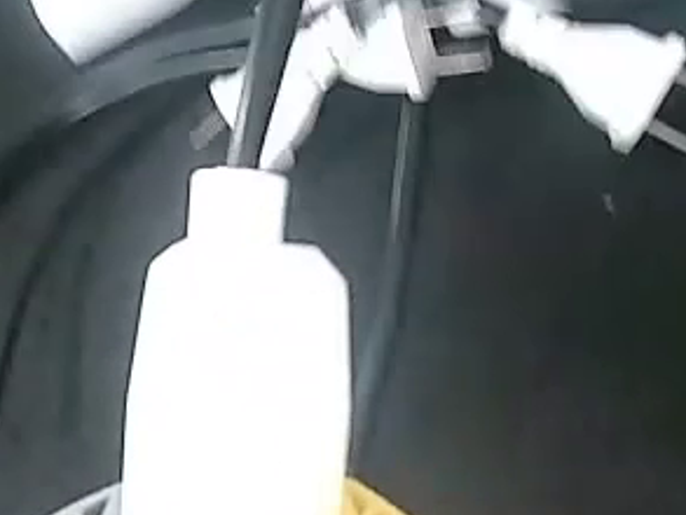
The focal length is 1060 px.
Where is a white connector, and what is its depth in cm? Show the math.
Location: (616, 73)
Edges: (604, 131), (622, 27)
Span in the image = √((622 − 604)² + (131 − 27)²) = 106 px
Physical span ≈ 2.3 cm
Distance from the camera = focal length × physical span ÷ span in the image = 1060 × 2.3 ÷ 106 = 23.0 cm
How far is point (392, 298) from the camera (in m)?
0.252
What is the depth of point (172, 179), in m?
0.276
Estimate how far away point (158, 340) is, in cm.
12.4
